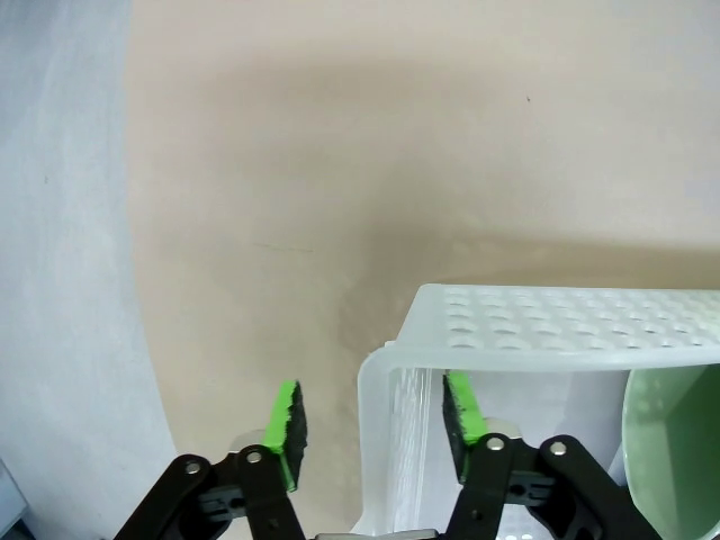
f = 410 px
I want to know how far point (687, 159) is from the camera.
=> Roughly 11.8 cm.
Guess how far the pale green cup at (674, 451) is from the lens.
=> Roughly 15.4 cm.
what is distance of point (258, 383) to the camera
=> Roughly 18.2 cm.
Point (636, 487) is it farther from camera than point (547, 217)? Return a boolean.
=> True
